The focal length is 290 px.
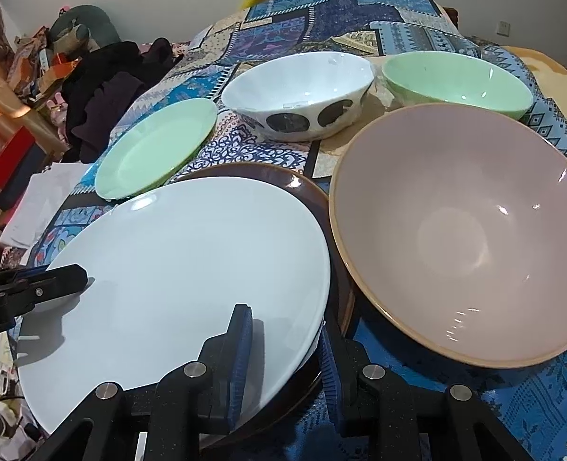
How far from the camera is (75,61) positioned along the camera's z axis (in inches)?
40.73

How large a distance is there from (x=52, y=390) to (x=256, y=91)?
0.298 meters

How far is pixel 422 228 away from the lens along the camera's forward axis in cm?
15.2

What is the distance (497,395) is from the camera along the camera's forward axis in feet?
0.293

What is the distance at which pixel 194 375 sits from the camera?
0.070 metres

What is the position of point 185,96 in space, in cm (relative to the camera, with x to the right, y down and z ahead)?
(-14.9, -20.7, 39.8)

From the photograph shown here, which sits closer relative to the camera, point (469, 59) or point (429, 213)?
point (429, 213)

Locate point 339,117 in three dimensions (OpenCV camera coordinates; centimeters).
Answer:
(4.2, -8.7, 20.9)

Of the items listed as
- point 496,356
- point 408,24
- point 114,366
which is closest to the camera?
point 496,356

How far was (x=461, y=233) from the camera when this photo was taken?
14.6 centimetres

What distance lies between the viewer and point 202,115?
1.060ft

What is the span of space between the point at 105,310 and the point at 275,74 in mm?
267

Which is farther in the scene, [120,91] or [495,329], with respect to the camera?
[120,91]

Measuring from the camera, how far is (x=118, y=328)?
13.7 centimetres

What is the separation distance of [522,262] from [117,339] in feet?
0.738

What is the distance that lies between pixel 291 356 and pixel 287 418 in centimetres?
3.7

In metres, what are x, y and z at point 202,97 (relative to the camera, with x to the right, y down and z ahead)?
(-0.116, -0.194, 0.379)

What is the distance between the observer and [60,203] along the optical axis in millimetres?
573

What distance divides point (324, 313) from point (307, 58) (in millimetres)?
272

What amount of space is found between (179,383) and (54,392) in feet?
0.370

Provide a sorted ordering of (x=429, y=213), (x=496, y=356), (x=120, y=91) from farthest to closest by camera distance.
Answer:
1. (x=120, y=91)
2. (x=429, y=213)
3. (x=496, y=356)

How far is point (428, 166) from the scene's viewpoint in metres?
0.155

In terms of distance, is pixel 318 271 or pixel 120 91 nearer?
pixel 318 271
